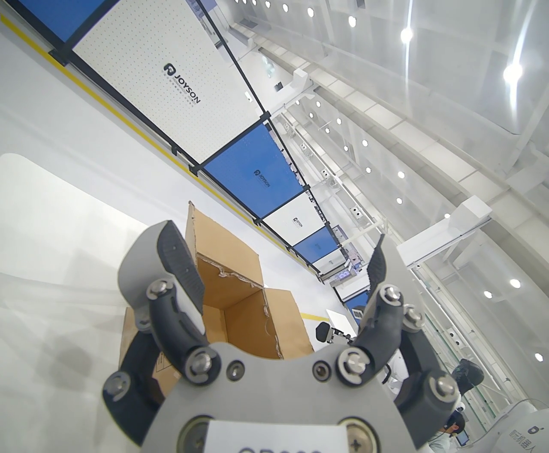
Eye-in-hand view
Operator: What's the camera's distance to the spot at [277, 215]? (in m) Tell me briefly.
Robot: The camera depth at the spot at [277, 215] is 3.61 m.
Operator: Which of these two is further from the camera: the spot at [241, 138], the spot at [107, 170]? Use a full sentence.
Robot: Of the two, the spot at [241, 138] and the spot at [107, 170], the farther is the spot at [241, 138].
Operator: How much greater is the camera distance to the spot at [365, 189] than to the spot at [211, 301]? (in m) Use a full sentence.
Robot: Along the depth axis, the spot at [365, 189] lies beyond the spot at [211, 301] by 8.54 m.
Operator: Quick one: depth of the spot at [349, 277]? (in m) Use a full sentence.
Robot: The distance from the camera to the spot at [349, 277] is 6.83 m.
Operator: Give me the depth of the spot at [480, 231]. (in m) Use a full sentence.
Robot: Relative to the camera, the spot at [480, 231] sits at a depth of 6.23 m.
